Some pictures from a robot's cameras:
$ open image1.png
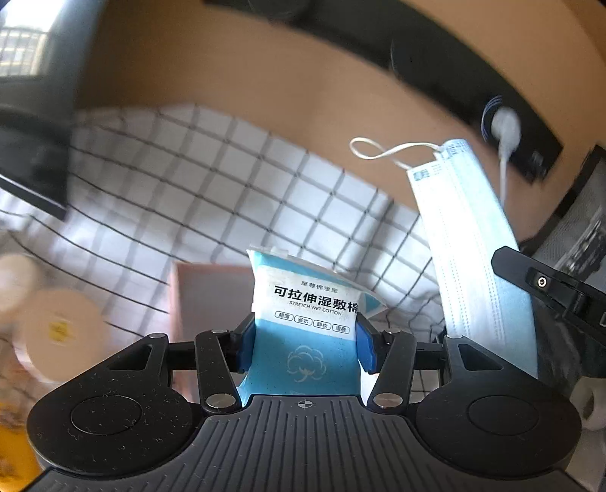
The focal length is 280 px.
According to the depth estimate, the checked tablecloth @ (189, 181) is 280 millimetres from the camera.
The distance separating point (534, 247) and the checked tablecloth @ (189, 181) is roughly 450 millimetres.
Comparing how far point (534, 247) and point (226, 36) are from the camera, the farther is point (534, 247).
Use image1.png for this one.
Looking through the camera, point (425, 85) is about 259 millimetres away.
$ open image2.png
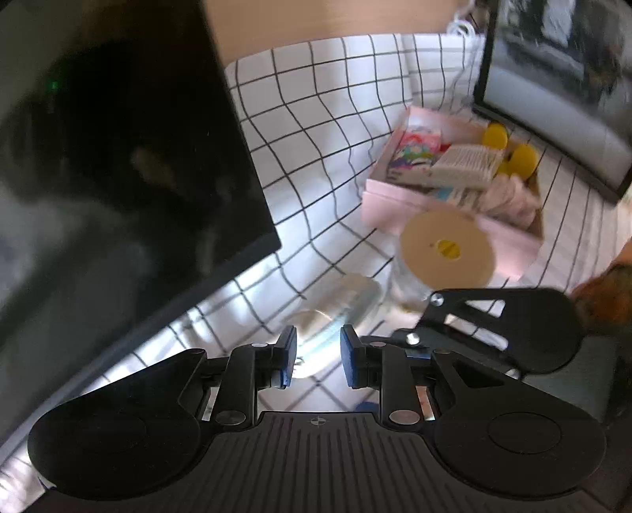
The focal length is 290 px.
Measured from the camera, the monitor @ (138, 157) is 121 millimetres away.
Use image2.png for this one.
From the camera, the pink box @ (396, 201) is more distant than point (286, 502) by 260 millimetres.
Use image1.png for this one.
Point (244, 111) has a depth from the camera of 286 millimetres.
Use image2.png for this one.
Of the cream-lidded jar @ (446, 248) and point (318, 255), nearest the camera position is the cream-lidded jar @ (446, 248).
